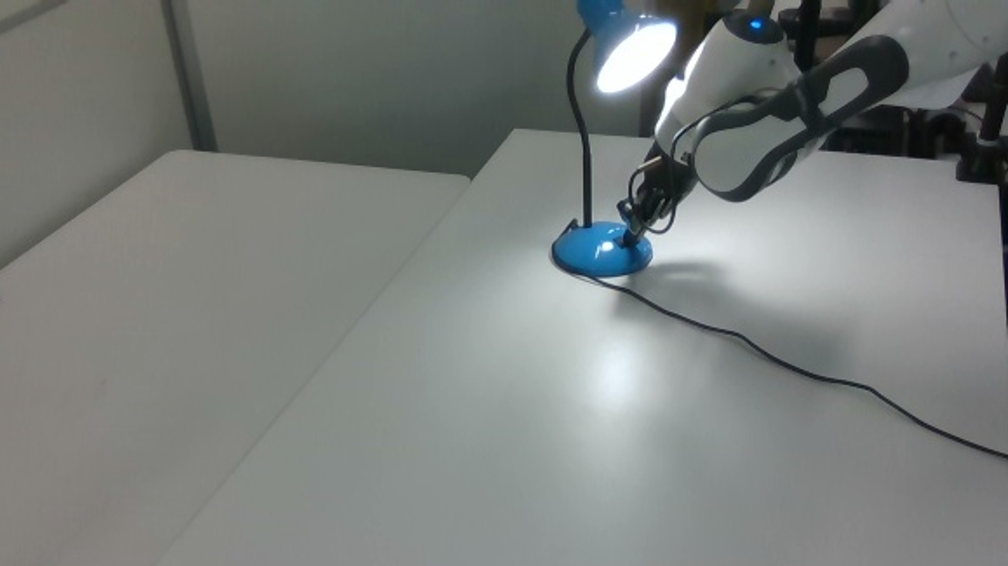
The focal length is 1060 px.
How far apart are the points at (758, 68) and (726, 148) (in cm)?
11.8
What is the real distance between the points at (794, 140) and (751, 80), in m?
0.136
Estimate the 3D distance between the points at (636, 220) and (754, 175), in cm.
26.6
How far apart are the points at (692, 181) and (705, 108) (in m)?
0.122
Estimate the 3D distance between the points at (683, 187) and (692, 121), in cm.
10.6
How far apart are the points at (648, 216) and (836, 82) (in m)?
0.389
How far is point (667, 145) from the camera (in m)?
1.303
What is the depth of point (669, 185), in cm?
134.7
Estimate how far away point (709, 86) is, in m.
1.219
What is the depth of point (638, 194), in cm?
137.9
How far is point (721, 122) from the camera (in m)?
1.151
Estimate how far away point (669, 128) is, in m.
1.291
